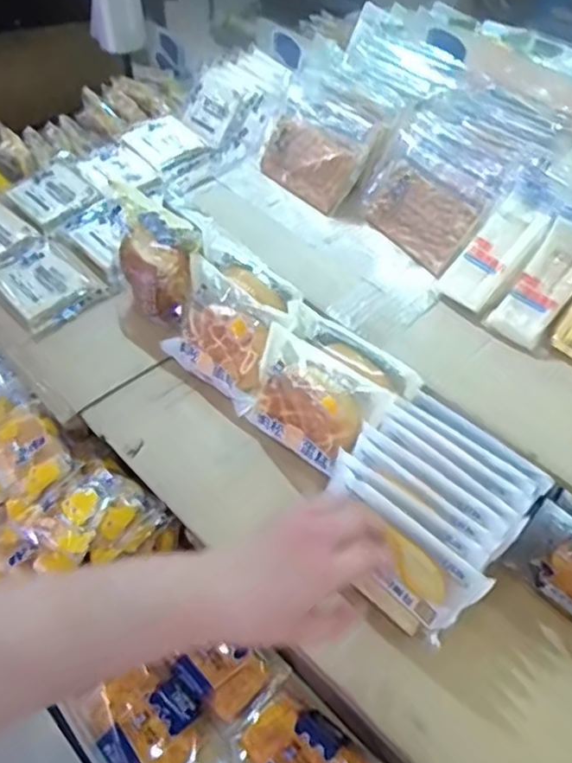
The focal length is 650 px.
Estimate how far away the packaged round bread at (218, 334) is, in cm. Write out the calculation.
Edges: (195, 255), (240, 413)
True size: about 18.0 cm
Apparent size = sqrt((240 - 195)^2 + (413 - 255)^2) = 164 px
Depth = focal length * true size / apparent size = 650 * 18.0 / 164 = 71.3 cm
